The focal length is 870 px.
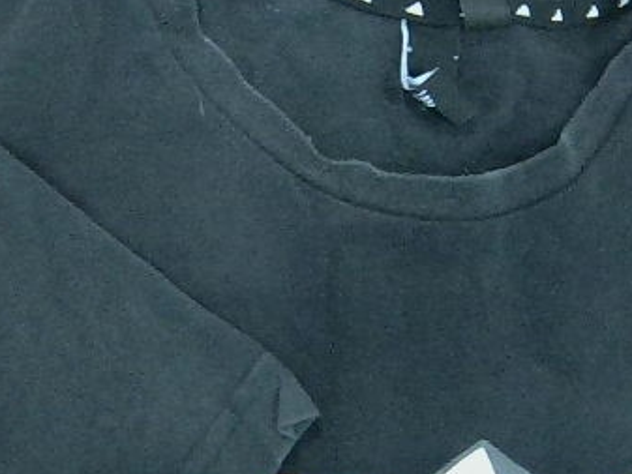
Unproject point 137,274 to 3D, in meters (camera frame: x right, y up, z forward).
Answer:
(-0.051, -0.011, 0.248)

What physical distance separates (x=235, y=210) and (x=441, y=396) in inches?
3.45

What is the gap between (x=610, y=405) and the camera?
0.976 ft

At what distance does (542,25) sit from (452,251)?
9.2 centimetres

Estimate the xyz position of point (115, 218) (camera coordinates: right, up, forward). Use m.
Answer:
(-0.059, 0.006, 0.253)

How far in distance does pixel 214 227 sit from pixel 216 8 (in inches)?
2.84

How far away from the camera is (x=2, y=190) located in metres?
0.239

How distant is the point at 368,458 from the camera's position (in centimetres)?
26.4

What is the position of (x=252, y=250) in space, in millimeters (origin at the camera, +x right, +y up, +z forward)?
(-19, -4, 265)

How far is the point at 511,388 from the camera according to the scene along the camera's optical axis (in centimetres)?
28.7

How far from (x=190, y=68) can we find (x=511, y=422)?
152mm

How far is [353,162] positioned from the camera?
0.283 meters

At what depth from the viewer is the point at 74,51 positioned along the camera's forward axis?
25.9cm

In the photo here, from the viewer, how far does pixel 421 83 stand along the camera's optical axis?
0.972ft

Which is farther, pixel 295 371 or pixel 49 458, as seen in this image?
pixel 295 371

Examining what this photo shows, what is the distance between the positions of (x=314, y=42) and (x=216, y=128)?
0.047m

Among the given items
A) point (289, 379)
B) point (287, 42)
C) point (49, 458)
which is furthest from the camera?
point (287, 42)

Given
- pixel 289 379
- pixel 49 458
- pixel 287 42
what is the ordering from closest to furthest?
pixel 49 458 < pixel 289 379 < pixel 287 42

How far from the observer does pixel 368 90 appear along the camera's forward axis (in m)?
0.294

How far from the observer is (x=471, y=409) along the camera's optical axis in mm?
280

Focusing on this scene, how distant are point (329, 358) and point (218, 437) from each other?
0.043 meters

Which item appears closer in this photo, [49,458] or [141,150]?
[49,458]

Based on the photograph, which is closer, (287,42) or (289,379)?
(289,379)
